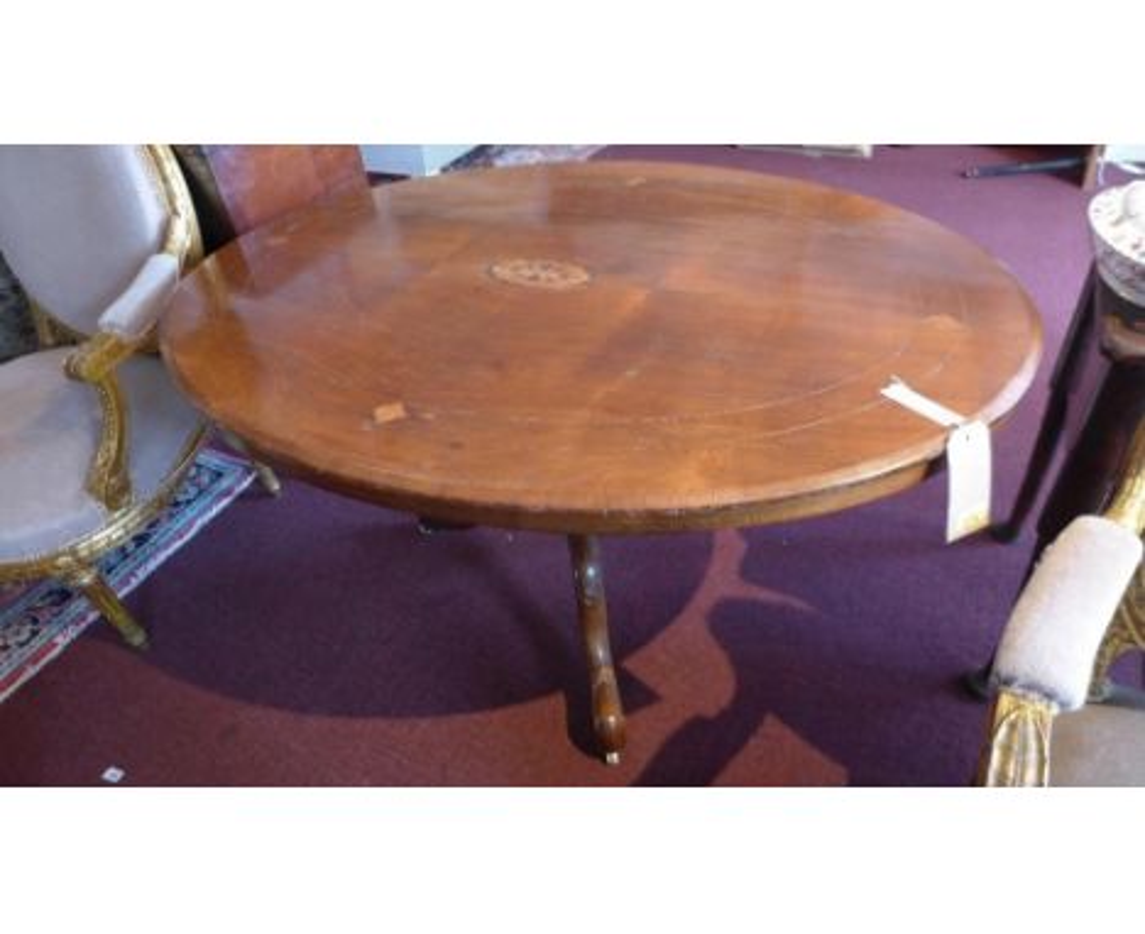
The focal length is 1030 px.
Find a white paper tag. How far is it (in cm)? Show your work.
Pixel: (957, 460)
Edges: (896, 377), (984, 526)
Apparent size = √((984 - 896)² + (526 - 377)²) = 173 px
Actual size ≈ 24.0 cm
Distance from the camera = focal length · actual size / apparent size = 1030 · 24.0 / 173 = 142.9 cm
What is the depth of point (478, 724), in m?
2.103
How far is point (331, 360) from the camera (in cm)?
162.8
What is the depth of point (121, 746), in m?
2.105
